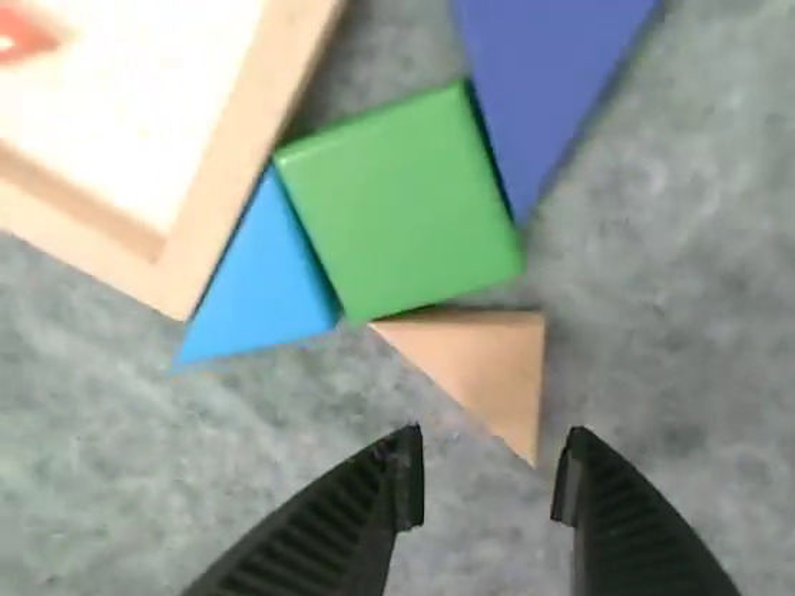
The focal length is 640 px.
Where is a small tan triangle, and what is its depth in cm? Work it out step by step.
Position in the image: (482, 354)
Edges: (452, 396), (525, 311)
Size in pixels = √((525 − 452)² + (396 − 311)²) = 112 px
True size ≈ 2.3 cm
Distance from the camera = focal length × true size / size in pixels = 640 × 2.3 / 112 = 13.1 cm
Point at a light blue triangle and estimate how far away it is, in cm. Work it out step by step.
Position in the image: (268, 297)
Edges: (220, 264), (335, 321)
Size in pixels = √((335 − 220)² + (321 − 264)²) = 128 px
True size ≈ 2.4 cm
Distance from the camera = focal length × true size / size in pixels = 640 × 2.4 / 128 = 12.0 cm
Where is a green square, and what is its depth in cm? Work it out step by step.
Position in the image: (393, 189)
Edges: (367, 113), (434, 303)
Size in pixels = √((434 − 367)² + (303 − 113)²) = 201 px
True size ≈ 3.6 cm
Distance from the camera = focal length × true size / size in pixels = 640 × 3.6 / 201 = 11.5 cm
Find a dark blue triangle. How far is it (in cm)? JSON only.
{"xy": [546, 58], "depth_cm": 10.1}
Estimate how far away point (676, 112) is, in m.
0.113
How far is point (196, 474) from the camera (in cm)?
15.6
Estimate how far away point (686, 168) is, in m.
0.117
